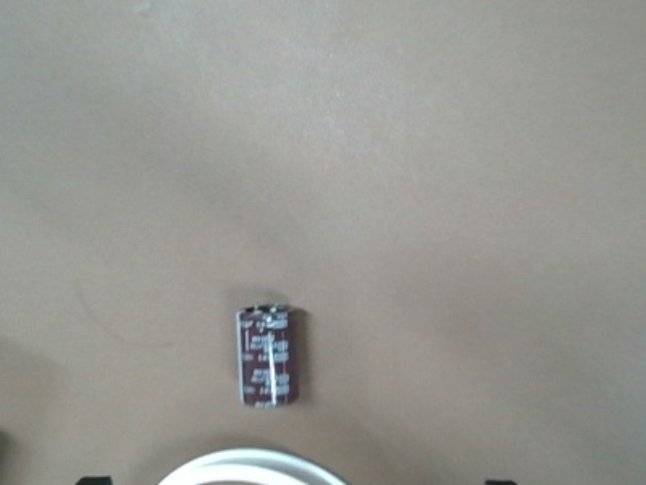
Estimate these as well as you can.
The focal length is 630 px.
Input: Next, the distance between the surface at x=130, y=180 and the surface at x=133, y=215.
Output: 0.019 meters
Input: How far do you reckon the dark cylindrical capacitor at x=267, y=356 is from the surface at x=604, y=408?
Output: 0.164 meters
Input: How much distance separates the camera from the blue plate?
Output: can't see any blue plate
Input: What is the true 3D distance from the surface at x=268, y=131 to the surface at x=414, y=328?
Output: 0.122 meters
